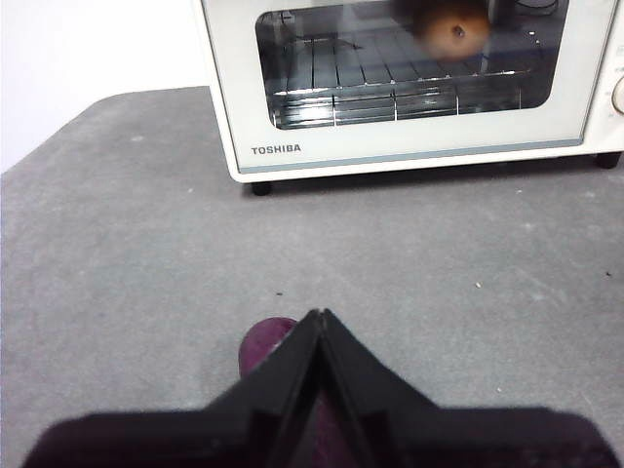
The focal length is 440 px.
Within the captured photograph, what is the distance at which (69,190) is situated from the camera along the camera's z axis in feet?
1.538

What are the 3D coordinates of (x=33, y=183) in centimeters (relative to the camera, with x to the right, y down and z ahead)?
(-31.5, -5.6, 49.1)

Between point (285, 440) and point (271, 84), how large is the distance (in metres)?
0.308

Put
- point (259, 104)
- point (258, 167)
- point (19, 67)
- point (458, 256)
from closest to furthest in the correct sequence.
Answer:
point (458, 256)
point (259, 104)
point (258, 167)
point (19, 67)

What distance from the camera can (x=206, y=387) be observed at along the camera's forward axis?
25.1 centimetres

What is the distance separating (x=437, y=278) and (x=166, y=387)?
0.185 metres

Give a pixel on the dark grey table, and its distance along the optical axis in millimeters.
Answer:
(439, 284), 300 millimeters

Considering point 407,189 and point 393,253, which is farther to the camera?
point 407,189

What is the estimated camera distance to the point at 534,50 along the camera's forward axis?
13.02 inches

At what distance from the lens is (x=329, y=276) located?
1.040 ft

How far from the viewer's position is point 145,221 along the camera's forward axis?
40.3cm

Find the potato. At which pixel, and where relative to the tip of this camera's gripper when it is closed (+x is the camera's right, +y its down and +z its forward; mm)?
[455, 30], offset (99, -179, 202)

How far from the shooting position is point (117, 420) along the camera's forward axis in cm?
5.6

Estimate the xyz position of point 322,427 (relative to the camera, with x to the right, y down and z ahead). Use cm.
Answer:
(0.1, 8.1, 18.5)

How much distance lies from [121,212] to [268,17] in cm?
22.8

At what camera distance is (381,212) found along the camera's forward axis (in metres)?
0.378

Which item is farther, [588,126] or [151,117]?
[151,117]

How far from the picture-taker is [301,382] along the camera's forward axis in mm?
91

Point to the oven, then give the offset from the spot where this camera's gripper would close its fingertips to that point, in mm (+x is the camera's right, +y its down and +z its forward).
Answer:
(409, 146), offset (75, -104, 251)

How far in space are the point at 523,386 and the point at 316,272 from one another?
150 mm
